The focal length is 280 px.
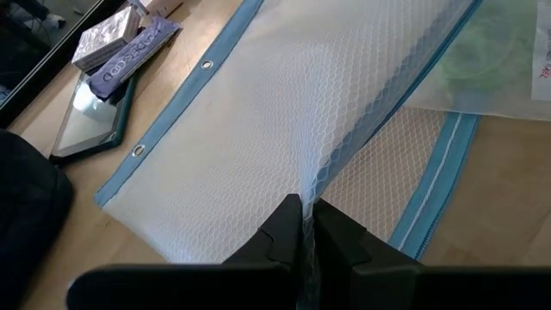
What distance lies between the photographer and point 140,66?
358mm

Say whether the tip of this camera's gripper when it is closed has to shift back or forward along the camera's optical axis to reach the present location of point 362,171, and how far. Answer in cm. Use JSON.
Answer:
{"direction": "forward", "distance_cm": 7.5}

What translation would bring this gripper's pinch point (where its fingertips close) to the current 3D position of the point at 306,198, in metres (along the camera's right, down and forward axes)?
(0.000, -0.005, -0.012)

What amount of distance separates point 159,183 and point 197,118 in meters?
0.069

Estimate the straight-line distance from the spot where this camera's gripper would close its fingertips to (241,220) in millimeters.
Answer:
95

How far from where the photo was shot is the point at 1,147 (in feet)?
0.883

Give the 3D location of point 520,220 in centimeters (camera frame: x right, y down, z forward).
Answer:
(12.6, 3.3, 14.4)

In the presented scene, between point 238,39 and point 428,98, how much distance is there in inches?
7.77

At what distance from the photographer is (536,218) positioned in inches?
5.58

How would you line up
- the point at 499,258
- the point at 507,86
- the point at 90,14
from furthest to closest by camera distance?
the point at 90,14 > the point at 507,86 > the point at 499,258

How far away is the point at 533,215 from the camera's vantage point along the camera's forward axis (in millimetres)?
143

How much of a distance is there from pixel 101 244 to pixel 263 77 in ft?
0.694

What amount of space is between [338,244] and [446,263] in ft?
0.384

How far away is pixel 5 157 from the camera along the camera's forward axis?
10.47 inches

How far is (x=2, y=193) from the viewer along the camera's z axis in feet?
0.804

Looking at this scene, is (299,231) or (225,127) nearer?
(299,231)

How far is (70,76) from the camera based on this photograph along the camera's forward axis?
1.389ft

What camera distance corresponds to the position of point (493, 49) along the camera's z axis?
186mm

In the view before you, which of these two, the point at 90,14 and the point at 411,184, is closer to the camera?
the point at 411,184

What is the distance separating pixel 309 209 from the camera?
9.0cm

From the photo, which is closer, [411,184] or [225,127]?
[411,184]

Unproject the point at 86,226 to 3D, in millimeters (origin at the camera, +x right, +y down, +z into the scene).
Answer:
(-185, 67, 267)

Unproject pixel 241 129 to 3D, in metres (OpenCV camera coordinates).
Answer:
(-0.031, -0.023, 0.236)

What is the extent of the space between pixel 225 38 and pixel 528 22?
255 mm

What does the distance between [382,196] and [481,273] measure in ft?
0.475

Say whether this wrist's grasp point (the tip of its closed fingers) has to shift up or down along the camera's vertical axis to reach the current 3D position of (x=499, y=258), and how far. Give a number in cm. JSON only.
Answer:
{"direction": "down", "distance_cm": 3.3}

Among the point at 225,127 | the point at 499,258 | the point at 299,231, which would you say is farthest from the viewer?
the point at 225,127
